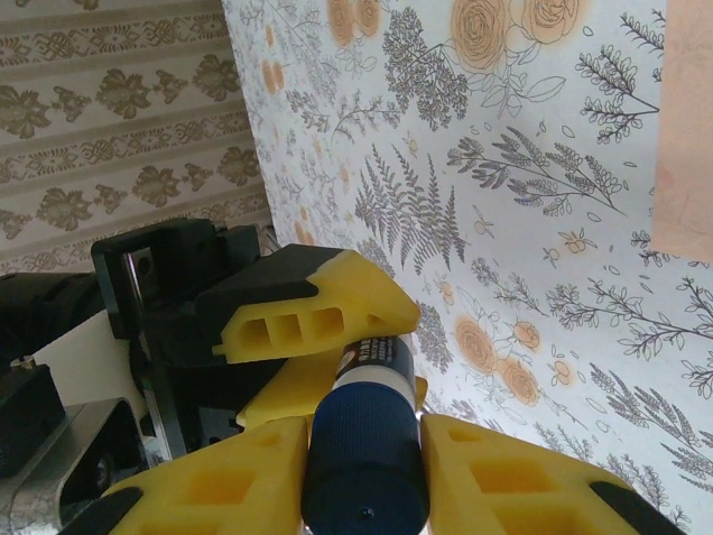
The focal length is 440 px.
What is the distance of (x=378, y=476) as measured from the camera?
78 mm

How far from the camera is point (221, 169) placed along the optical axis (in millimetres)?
737

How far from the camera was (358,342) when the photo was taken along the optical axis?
14.0 cm

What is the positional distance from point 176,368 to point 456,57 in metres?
0.195

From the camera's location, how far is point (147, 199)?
701mm

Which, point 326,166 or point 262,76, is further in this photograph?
point 262,76

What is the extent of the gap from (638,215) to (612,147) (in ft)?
0.090

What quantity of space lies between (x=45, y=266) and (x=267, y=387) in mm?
674

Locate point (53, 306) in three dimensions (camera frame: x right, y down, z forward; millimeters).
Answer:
(-125, 16, 179)

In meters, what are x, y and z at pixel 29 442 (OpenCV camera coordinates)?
(-0.076, 0.041, 0.101)

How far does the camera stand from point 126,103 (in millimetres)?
638

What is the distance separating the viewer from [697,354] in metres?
0.160

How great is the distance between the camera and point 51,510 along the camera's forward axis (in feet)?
0.298

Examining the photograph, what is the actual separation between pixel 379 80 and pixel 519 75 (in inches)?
4.98

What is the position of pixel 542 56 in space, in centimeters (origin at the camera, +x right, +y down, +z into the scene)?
(7.6, -8.6, 17.8)

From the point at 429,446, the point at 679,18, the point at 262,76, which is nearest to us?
the point at 429,446

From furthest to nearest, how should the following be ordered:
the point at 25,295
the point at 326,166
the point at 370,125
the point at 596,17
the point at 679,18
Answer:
the point at 326,166 → the point at 370,125 → the point at 25,295 → the point at 596,17 → the point at 679,18

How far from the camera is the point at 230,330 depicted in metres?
0.140

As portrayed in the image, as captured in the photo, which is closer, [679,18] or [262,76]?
[679,18]

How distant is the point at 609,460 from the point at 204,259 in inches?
8.58

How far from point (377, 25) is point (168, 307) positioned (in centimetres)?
22.4

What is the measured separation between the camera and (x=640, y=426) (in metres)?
0.194

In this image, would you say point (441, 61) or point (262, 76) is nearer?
point (441, 61)
